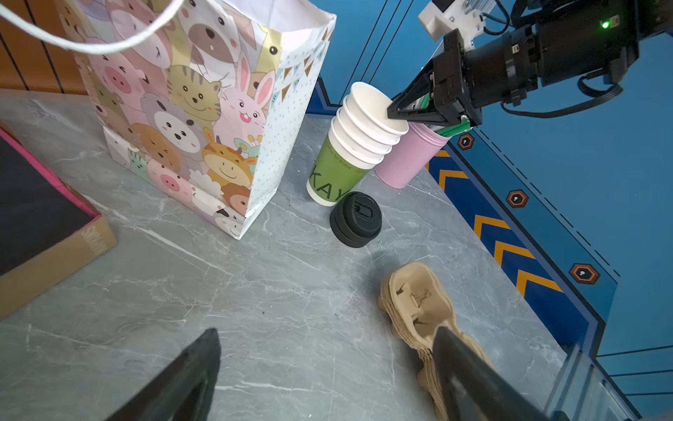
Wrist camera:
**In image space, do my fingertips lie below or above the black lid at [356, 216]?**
Below.

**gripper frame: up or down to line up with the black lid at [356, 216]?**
Down.

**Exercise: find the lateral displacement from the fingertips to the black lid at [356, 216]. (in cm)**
Right by 4.7 cm.

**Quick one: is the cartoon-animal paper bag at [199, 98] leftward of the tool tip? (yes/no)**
Yes.

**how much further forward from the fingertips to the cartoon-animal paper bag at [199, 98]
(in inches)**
6.5 in.

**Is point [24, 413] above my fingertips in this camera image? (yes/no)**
No.

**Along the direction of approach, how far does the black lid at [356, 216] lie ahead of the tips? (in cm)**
29.2 cm.

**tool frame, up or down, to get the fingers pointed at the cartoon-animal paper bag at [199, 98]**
Up.

